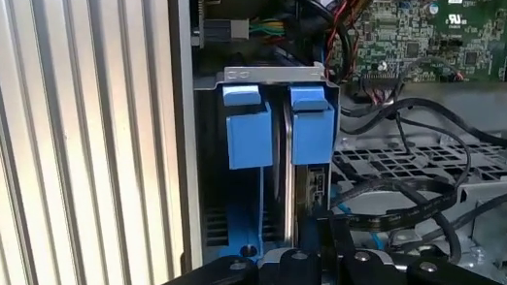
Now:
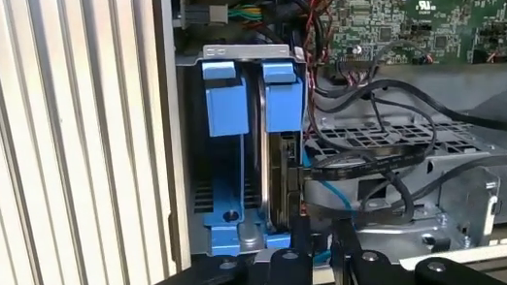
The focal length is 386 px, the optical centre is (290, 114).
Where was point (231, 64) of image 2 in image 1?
[255, 88]
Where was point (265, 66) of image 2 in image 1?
[293, 90]
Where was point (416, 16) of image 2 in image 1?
[445, 31]
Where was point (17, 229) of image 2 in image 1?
[17, 253]
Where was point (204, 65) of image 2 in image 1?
[225, 89]
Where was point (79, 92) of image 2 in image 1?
[85, 108]
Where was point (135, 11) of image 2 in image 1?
[146, 22]
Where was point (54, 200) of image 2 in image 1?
[57, 222]
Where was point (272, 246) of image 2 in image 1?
out of view
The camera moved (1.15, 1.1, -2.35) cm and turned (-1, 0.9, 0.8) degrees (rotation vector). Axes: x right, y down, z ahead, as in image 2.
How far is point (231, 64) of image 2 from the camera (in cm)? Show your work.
Match in image 1: (255, 88)
Lens distortion: small
Without the rotation = (255, 88) rotated by (1, -0.9, -0.8) degrees = (248, 82)
Disparity in y = 82 - 64 = 18 px
Pixels from centre = 82 - 114 = -32 px
Depth = (focal length × move down - pixels from centre × move ahead) / disparity = (386 × 1.1 - (-32) × (-2.35)) / 18 = (424.6 - 75.2) / 18 = 349.4 / 18 = 19.4 cm
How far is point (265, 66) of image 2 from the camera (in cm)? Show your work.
Match in image 1: (293, 90)
Lens distortion: small
Without the rotation = (293, 90) rotated by (1, -0.9, -0.8) degrees = (287, 83)
Disparity in x = 287 - 265 = 22 px
Pixels from centre = 287 - 290 = -3 px
Depth = (focal length × move right - pixels from centre × move ahead) / disparity = (386 × 1.15 - (-3) × (-2.35)) / 22 = (443.9 - 7.05) / 22 = 436.85 / 22 = 19.9 cm
